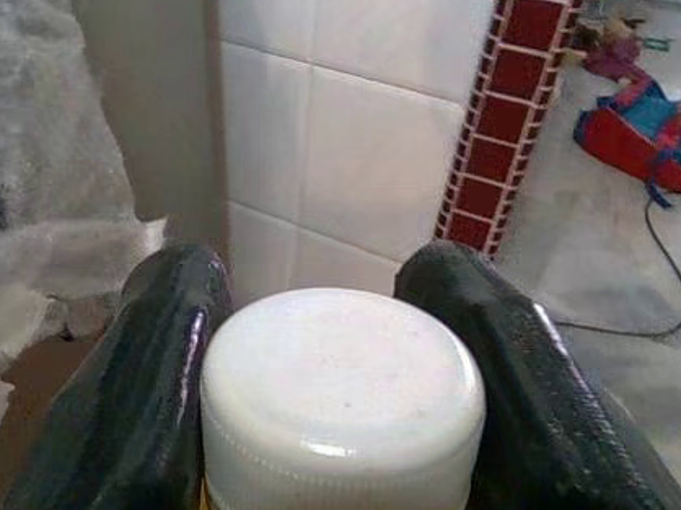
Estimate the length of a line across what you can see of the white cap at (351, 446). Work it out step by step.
Real size ≈ 2.6 cm
Opposite edges: (204, 446), (478, 446)
Size in pixels = 478 - 204 = 274 px
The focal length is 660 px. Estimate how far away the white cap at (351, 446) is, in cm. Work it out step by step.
Depth = focal length · real size / size in pixels = 660 · 2.6 / 274 = 6.3 cm
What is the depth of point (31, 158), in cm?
36.1
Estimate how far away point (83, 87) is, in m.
0.420
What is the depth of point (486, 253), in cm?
72.5
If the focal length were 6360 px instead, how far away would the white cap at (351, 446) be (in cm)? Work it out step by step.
Depth = focal length · real size / size in pixels = 6360 · 2.6 / 274 = 60.4 cm
